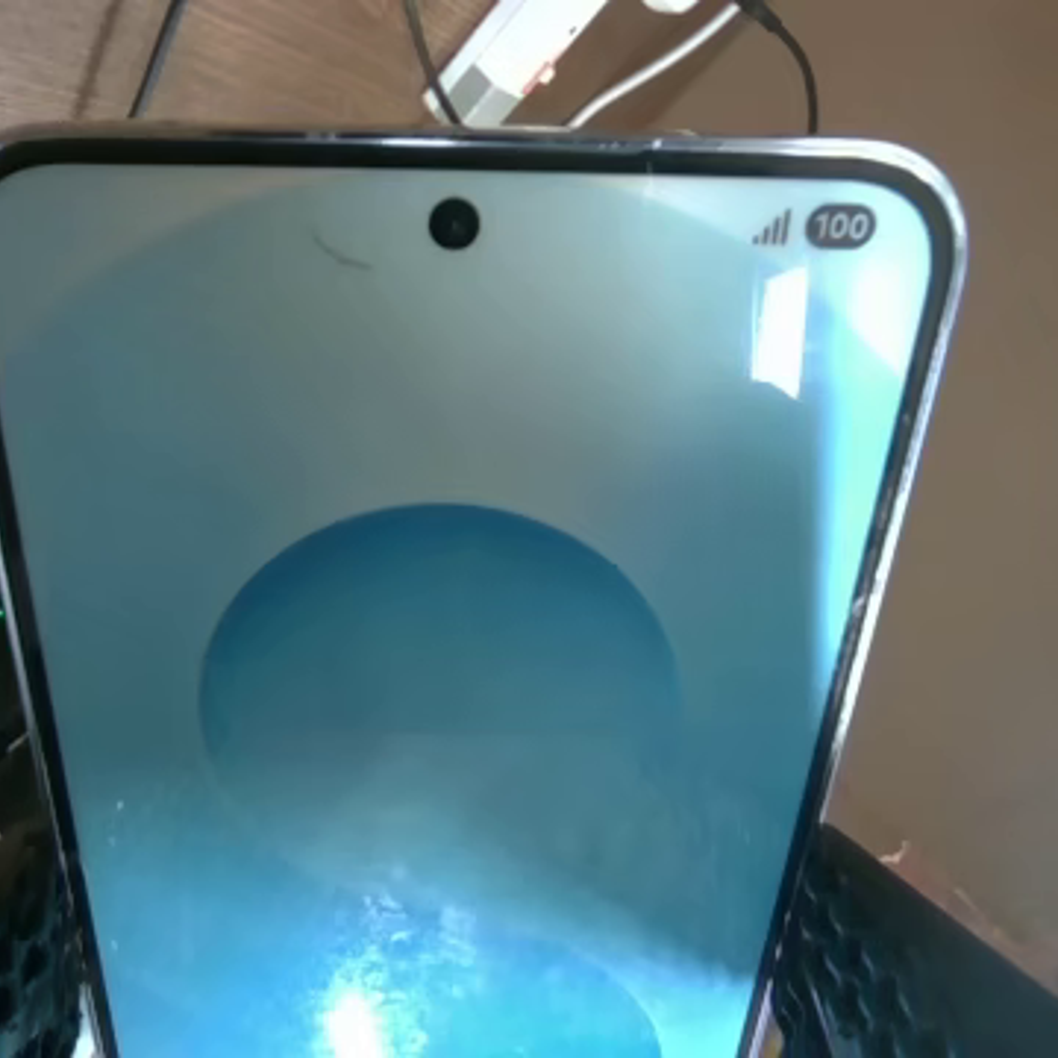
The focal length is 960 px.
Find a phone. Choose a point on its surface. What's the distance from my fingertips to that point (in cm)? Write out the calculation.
Where the fingertips would meet: at (421, 869), depth ≈ 9.5 cm
Phone: at (451, 407), depth ≈ 7.1 cm
Forward = object depth - fingertip depth = 7.1 - 9.5 = -2.4 cm
Right of the fingertips ≈ 0.2 cm
Down from the fingertips ≈ -4.3 cm
Straight-line distance = √(forward² + right² + down²) = √((-2.4)² + 0.2² + (-4.3)²) = 4.9 cm
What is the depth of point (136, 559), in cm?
7.6
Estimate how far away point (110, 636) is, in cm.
7.9
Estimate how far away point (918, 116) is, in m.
0.727
